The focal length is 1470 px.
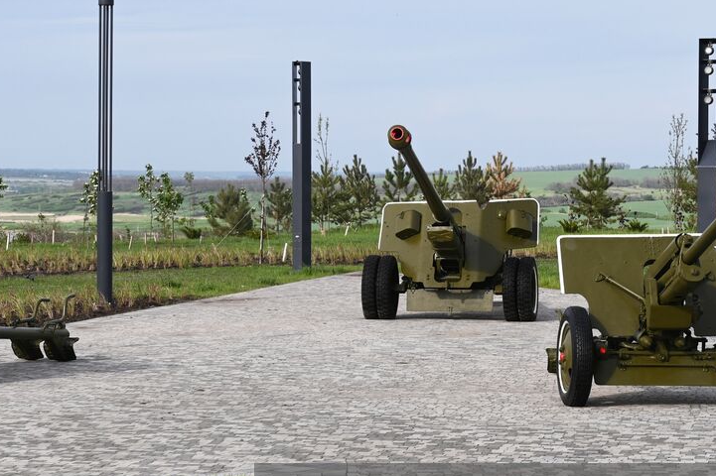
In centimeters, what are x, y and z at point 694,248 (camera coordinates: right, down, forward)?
(250, 8, 1118)

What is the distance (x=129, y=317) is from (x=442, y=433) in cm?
999

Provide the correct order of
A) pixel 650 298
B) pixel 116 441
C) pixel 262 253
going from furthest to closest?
1. pixel 262 253
2. pixel 650 298
3. pixel 116 441

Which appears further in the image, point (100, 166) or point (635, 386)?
point (100, 166)

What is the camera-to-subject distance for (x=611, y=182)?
178ft

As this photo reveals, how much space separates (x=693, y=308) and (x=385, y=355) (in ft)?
13.9

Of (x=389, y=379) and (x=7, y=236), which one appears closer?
(x=389, y=379)

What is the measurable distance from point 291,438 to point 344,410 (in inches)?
56.8

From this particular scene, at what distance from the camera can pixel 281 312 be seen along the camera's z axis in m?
20.4

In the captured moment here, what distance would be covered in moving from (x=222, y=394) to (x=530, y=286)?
7895 mm

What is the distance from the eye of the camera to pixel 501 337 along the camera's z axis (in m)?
17.2

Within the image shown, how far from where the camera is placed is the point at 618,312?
1185 centimetres

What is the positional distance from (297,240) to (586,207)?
24.8 m

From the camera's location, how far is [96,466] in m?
8.71

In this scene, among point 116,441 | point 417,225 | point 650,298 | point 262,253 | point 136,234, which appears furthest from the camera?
point 136,234

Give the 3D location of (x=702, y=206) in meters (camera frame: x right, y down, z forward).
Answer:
(5.22, -0.48, 22.73)

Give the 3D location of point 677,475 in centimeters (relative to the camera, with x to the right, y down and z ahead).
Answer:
(183, 136, 860)

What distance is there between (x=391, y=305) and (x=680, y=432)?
30.1ft

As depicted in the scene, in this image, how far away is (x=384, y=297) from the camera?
1910 cm

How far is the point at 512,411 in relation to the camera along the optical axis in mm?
11204

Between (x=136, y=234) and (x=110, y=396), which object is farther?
(x=136, y=234)

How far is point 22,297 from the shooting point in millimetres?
20787

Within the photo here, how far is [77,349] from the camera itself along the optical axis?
50.6 feet
